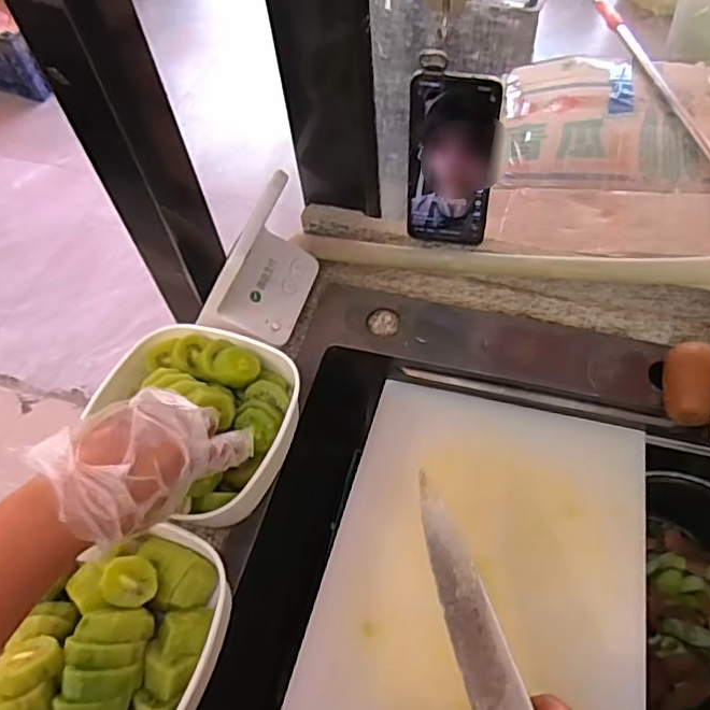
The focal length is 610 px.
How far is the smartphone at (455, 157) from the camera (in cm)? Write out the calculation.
Opposite edges: (457, 73), (443, 241)
Physical size across the view: about 15.4 cm
Size in the image = sqrt((457 - 443)^2 + (241 - 73)^2) = 169 px
Depth = focal length * physical size / size in the image = 610 * 15.4 / 169 = 55.6 cm
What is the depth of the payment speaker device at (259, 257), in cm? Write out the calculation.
Opposite edges: (286, 172), (209, 326)
Physical size across the view: about 15.9 cm
Size in the image = sqrt((286 - 209)^2 + (326 - 172)^2) = 172 px
Depth = focal length * physical size / size in the image = 610 * 15.9 / 172 = 56.4 cm
